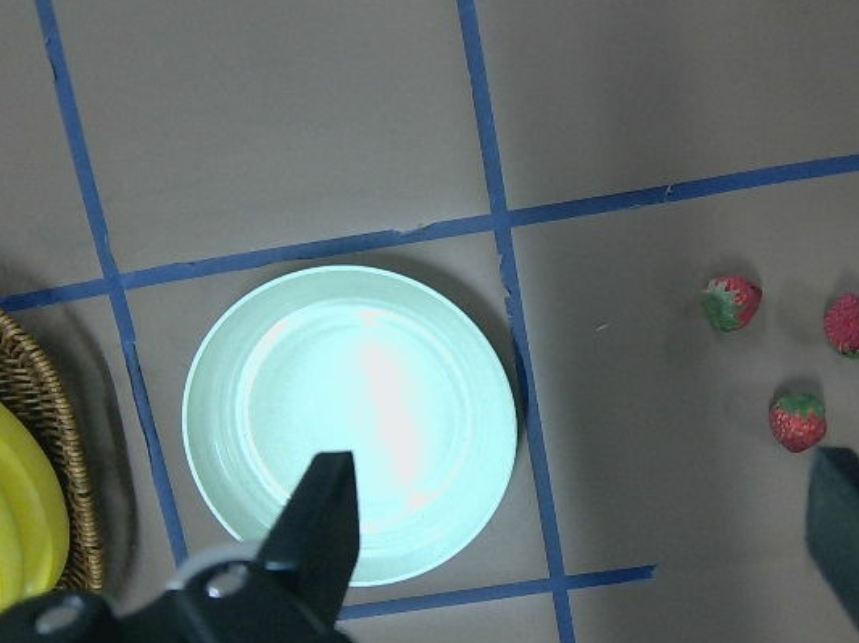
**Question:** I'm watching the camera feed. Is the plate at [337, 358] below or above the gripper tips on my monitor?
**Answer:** Above.

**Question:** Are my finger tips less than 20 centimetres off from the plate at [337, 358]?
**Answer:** No.

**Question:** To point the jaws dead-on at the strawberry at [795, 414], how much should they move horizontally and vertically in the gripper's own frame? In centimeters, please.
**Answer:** Right 13.8 centimetres and down 9.2 centimetres.

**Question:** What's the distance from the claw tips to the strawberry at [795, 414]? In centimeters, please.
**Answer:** approx 31.4 centimetres

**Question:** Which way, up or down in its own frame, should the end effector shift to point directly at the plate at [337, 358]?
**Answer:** Down.

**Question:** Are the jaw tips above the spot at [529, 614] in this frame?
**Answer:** Yes.

